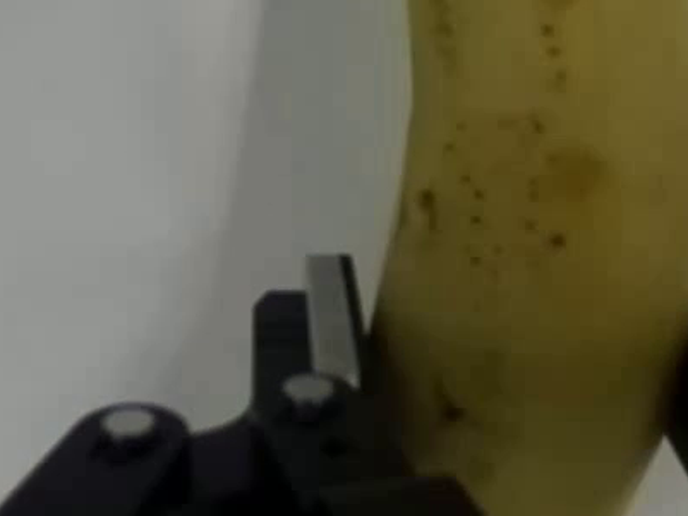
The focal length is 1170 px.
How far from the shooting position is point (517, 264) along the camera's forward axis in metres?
0.138

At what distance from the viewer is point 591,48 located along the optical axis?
0.435ft

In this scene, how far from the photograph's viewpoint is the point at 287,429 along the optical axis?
12.0 centimetres

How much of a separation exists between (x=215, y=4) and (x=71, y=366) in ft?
0.207

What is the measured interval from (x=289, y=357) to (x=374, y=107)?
0.151 ft

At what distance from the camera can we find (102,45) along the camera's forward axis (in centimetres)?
17.1

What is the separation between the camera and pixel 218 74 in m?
0.170

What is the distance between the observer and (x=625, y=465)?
150mm

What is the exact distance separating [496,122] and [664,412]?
0.147ft

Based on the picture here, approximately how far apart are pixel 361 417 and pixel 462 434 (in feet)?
0.088

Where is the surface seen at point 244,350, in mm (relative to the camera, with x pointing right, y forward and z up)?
(-16, 182, -14)

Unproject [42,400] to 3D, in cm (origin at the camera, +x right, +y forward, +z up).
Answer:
(-4.9, 19.0, -2.3)

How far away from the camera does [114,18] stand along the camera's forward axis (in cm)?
16.9

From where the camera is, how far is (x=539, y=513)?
147 millimetres

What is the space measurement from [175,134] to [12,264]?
35 mm

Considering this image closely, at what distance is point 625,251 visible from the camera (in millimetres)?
138

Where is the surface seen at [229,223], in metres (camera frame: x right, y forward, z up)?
(-0.017, 0.176, 0.005)
